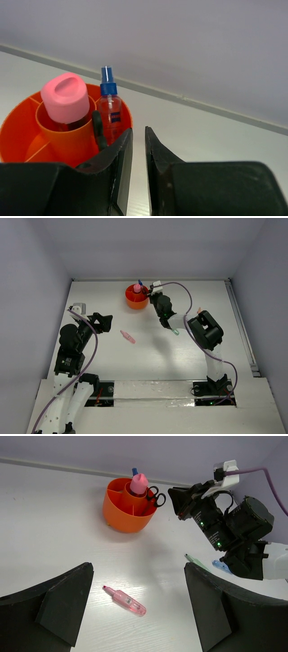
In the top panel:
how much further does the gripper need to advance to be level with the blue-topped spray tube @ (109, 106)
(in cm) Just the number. 6.8
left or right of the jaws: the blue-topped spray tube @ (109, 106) left
